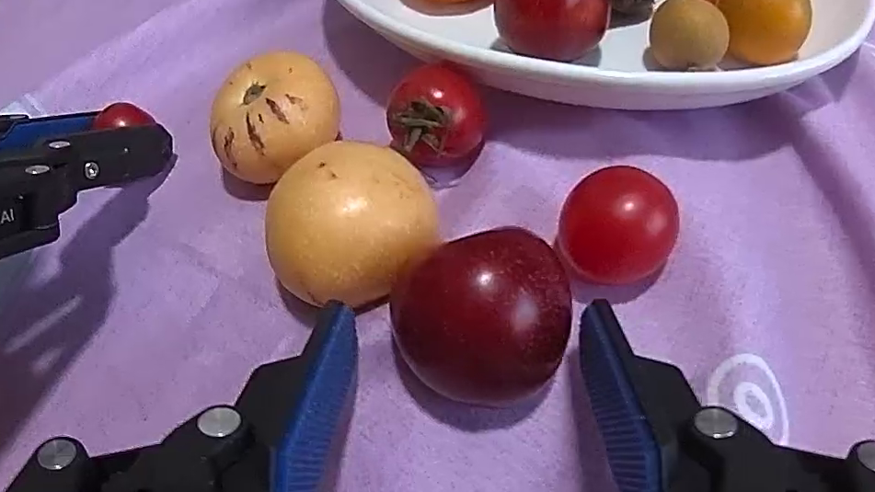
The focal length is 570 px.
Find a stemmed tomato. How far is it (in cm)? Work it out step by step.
Pixel: (437, 114)
Opposite edges: (429, 66), (442, 170)
Size in the image = sqrt((442 - 429)^2 + (170 - 66)^2) = 105 px
Actual size: about 3.2 cm
Depth = focal length * actual size / size in the image = 570 * 3.2 / 105 = 17.4 cm
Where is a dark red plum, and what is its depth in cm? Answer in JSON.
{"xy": [483, 314], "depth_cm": 11.0}
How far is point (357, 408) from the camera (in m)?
0.129
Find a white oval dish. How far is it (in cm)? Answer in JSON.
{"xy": [833, 11], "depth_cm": 19.8}
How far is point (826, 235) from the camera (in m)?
0.150
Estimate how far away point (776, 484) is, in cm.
6.0
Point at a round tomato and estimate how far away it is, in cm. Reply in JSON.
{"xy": [618, 223], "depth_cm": 13.5}
